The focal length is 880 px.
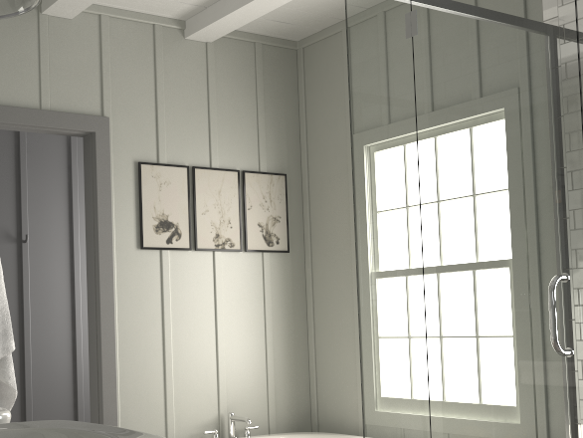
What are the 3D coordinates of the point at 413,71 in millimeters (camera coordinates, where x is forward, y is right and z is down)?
(3032, 395, -484)

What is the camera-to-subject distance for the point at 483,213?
2.78 meters

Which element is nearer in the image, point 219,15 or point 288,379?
point 219,15

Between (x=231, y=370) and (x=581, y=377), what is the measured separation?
260 centimetres

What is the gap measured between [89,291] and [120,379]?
0.48m

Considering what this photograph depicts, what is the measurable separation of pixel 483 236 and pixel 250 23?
2637mm

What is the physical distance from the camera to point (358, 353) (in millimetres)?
4865

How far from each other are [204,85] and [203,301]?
1.20m

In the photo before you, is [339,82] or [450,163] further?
[339,82]

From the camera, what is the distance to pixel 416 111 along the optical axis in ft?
9.88

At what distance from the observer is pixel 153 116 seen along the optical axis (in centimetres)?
470

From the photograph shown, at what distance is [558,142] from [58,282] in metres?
3.81

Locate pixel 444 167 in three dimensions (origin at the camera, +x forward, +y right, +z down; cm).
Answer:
(291, 48, -16)

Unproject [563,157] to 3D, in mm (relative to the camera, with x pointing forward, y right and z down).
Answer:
(2583, 744, -165)

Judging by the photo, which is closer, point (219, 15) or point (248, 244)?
point (219, 15)

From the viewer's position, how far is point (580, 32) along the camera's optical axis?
2.57 m

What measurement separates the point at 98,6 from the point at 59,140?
4.70 ft

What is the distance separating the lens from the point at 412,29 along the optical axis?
3.04 meters

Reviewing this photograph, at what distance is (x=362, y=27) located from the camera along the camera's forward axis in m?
3.23

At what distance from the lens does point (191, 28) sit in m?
4.83

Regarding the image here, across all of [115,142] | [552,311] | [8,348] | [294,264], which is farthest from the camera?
[294,264]

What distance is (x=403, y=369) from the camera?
9.83 ft

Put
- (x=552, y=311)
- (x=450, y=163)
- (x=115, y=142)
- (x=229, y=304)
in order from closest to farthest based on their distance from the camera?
(x=552, y=311)
(x=450, y=163)
(x=115, y=142)
(x=229, y=304)
